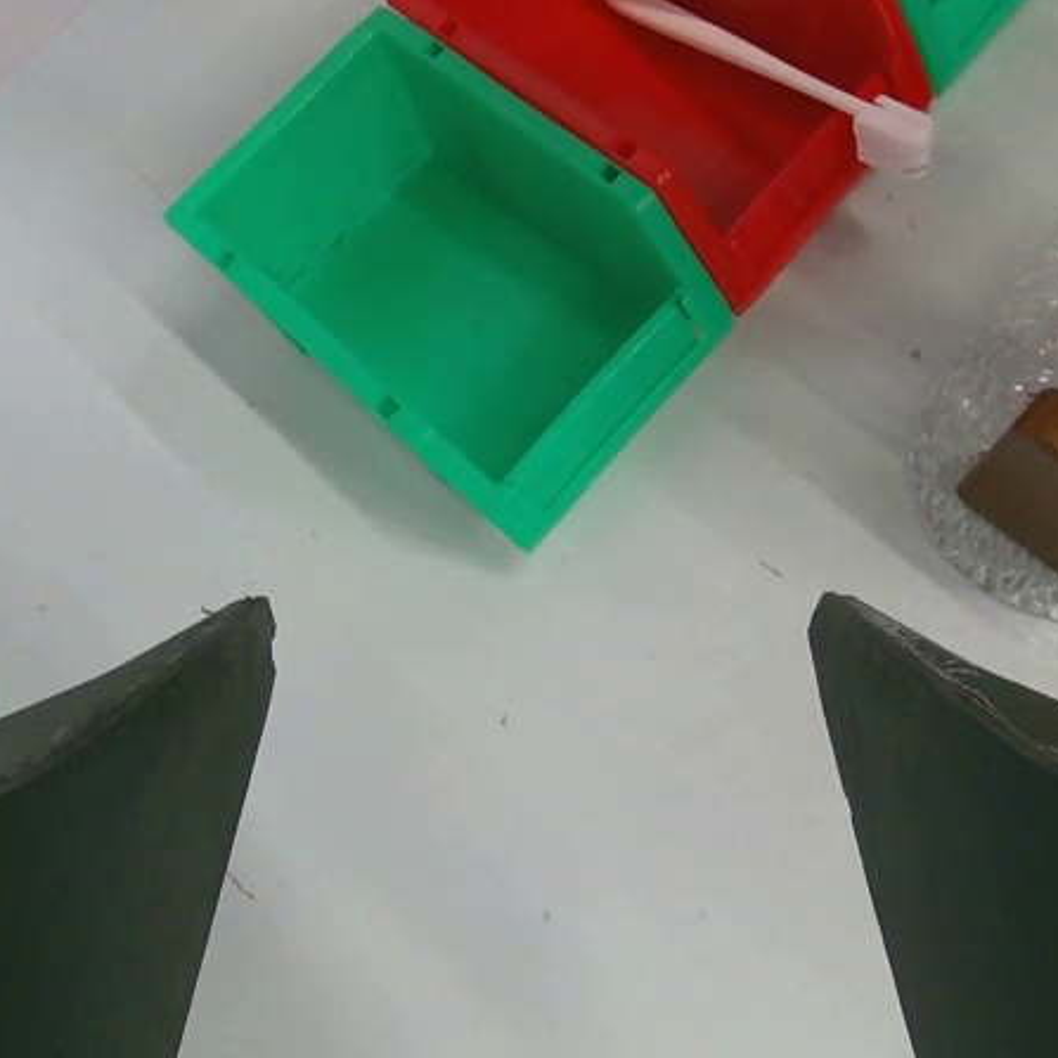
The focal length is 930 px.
The overall length of the green plastic bin seen at (476,271) works out to 18.6 cm.
Measured across, the green plastic bin seen at (476,271) comes to 11.8 cm.
The red plastic bin seen at (749,164) sits 40.0 cm from the camera.
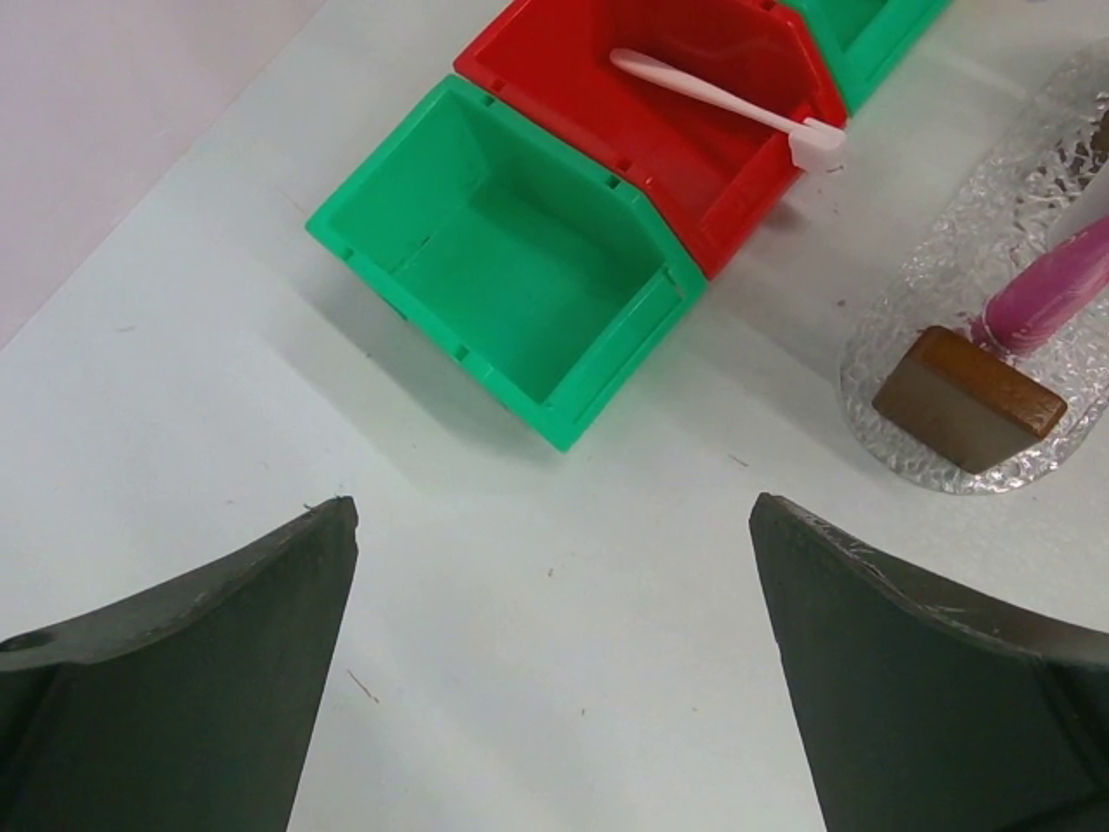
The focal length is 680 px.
The red plastic bin seen at (714,169) sits 40.9 cm from the camera.
